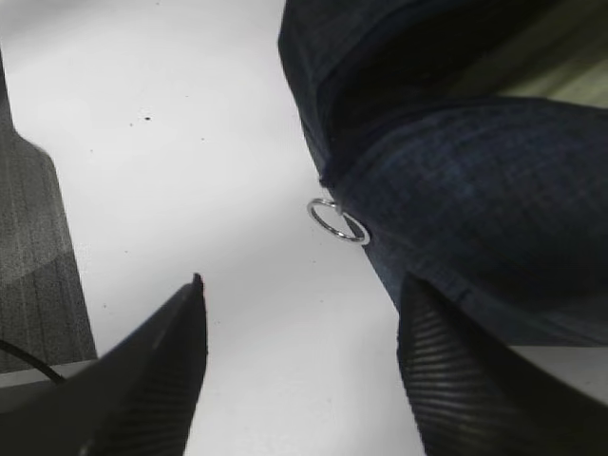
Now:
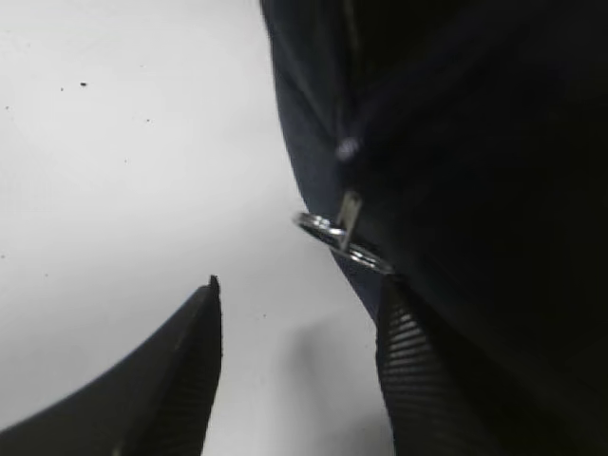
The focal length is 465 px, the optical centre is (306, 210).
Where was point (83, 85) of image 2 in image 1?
[146, 119]
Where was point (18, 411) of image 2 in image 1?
hidden
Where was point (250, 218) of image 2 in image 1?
[295, 196]
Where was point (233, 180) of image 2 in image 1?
[277, 172]
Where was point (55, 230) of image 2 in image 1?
[159, 228]
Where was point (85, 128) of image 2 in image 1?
[158, 151]
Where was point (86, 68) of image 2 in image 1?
[146, 105]
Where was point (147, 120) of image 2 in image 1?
[203, 137]
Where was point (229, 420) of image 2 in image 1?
[309, 328]
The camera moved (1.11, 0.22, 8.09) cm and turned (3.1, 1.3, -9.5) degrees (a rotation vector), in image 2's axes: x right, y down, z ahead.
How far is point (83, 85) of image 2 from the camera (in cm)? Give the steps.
Match in image 1: (146, 119)
Lens distortion: small
Corrected for the turn = (146, 119) rotated by (-3.1, -1.3, 9.5) degrees = (151, 118)
Shift in x = 151 - 83 = 68 px
Pixels from centre = 151 - 306 = -155 px
Depth = (focal length * move right - pixels from centre * move ahead) / shift = (465 * 1.11 - (-155) * 8.09) / 68 = (516.15 - (-1253.95)) / 68 = 1770.1 / 68 = 26.0 cm
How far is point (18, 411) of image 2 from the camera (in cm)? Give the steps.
Match in image 1: hidden, so can't triangulate
Depth: about 16.9 cm
